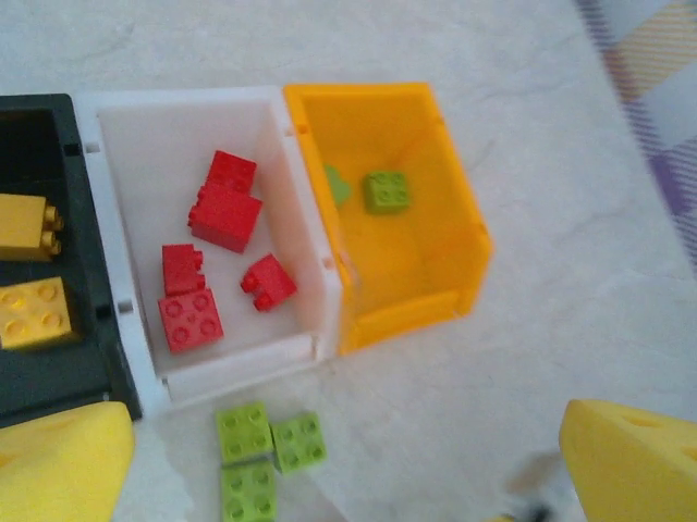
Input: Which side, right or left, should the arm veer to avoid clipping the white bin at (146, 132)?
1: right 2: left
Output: 1
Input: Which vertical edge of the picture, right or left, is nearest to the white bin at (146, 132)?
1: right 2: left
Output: 2
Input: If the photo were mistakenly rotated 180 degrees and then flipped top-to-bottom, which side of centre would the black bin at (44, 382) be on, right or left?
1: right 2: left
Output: 1
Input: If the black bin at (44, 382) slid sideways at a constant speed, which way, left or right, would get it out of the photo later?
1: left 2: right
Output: 2
